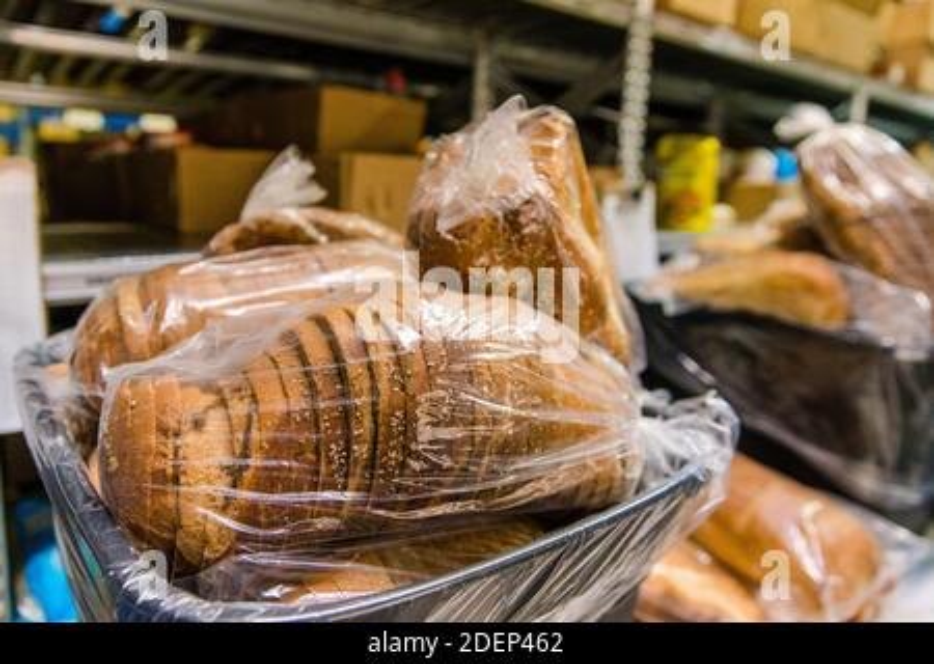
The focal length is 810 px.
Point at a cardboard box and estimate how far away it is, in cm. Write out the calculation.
Position in the image: (318, 121)
Opposite edges: (196, 123), (424, 121)
Size in the image = √((424 - 196)² + (123 - 121)²) = 228 px
Physical size ≈ 34.0 cm
Depth = focal length · physical size / size in the image = 810 · 34.0 / 228 = 120.8 cm
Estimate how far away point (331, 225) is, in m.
0.678
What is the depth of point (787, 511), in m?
0.878
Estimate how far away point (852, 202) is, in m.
1.004
